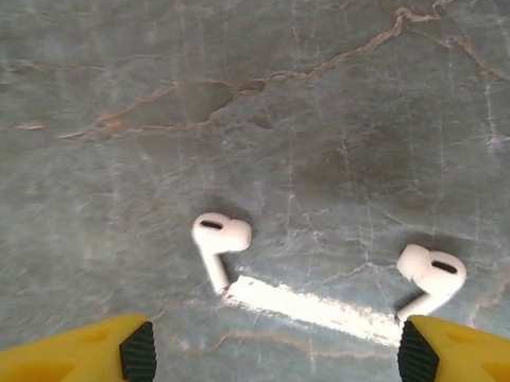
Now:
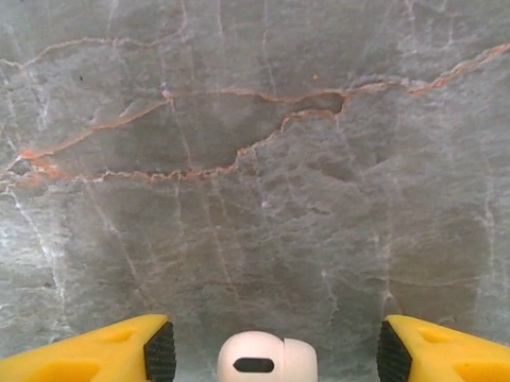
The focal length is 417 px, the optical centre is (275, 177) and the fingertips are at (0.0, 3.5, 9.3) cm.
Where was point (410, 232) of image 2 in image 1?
[302, 158]
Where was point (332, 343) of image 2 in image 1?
[262, 226]
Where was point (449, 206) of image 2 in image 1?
[322, 142]
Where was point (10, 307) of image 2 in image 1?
[89, 204]
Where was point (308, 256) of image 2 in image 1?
[248, 172]
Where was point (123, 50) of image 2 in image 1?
[155, 60]
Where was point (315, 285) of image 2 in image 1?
[252, 190]
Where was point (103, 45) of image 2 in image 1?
[145, 58]
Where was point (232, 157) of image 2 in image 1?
[207, 116]
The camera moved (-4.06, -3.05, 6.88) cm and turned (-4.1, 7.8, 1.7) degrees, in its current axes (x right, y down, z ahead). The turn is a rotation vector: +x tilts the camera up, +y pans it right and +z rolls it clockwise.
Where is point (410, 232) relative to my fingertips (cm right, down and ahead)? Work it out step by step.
In image 1: (302, 158)
Lens distortion: small
Corrected for the turn = (302, 158) rotated by (4.1, -7.8, -1.7) degrees = (244, 128)
Shift in x = 244 − 410 = -166 px
Pixels from centre = 244 − 275 = -31 px
Depth = (focal length × move right − pixels from centre × move ahead) ÷ shift = (417 × (-4.06) − (-31) × 6.88) ÷ (-166) = (-1693.02 − (-213.28)) ÷ (-166) = -1479.74 ÷ (-166) = 8.9 cm
Right of the camera = (x − centre x) × depth ÷ focal length = (410 − 275) × 8.9 ÷ 417 = 2.9 cm
Down from the camera = (y − centre y) × depth ÷ focal length = (232 − 177) × 8.9 ÷ 417 = 1.2 cm
From the fingertips = (right, down, depth) − fingertips = (2.9, 1.2, 8.9) − (0.0, 3.5, 9.3) = (2.9, -2.3, -0.4) cm
If I closed now, would that point be between the fingertips? no
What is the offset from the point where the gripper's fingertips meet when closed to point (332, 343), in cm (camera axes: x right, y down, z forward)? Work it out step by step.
In image 1: (262, 226)
Lens distortion: small
Corrected for the turn = (262, 226) rotated by (4.1, -7.8, -1.7) degrees = (206, 198)
Shift in y = 198 − 343 = -145 px
Pixels from centre = 198 − 177 = 21 px
Depth = (focal length × move down − pixels from centre × move ahead) ÷ shift = (417 × (-3.05) − 21 × 6.88) ÷ (-145) = (-1271.85 − 144.48) ÷ (-145) = -1416.33 ÷ (-145) = 9.8 cm
Right of the camera = (x − centre x) × depth ÷ focal length = (332 − 275) × 9.8 ÷ 417 = 1.3 cm
Down from the camera = (y − centre y) × depth ÷ focal length = (343 − 177) × 9.8 ÷ 417 = 3.9 cm
From the fingertips = (right, down, depth) − fingertips = (1.3, 3.9, 9.8) − (0.0, 3.5, 9.3) = (1.3, 0.4, 0.5) cm
If I closed now, would that point be between the fingertips? yes
